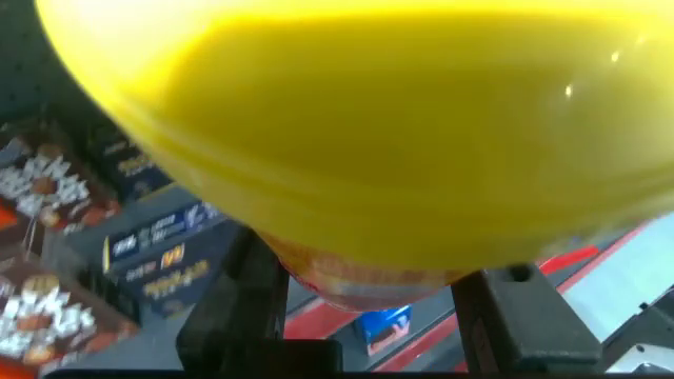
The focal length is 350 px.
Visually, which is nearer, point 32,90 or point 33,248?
point 33,248

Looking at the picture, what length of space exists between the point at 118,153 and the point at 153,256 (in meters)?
0.195

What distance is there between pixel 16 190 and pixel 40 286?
179 mm

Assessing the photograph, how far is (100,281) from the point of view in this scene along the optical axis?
0.991 feet

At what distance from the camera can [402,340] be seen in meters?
0.698

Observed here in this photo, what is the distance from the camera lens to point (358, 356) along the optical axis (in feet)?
2.241

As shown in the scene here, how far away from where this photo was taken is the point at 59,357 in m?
0.308

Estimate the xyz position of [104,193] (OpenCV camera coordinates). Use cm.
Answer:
(-28.2, 0.0, 41.4)

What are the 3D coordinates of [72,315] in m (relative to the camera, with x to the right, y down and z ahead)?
(-0.221, 0.102, 0.283)

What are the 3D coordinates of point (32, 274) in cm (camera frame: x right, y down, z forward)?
(-21.8, 5.8, 24.2)

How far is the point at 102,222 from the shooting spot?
0.425 metres

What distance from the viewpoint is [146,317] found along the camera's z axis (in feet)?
1.132

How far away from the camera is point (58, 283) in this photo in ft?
0.844

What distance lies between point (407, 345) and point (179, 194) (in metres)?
0.524

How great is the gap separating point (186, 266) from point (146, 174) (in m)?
0.196

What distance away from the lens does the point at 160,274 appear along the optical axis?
0.970 feet

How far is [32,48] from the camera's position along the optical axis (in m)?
0.336

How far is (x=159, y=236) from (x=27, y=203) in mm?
215

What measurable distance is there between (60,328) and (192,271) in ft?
0.373
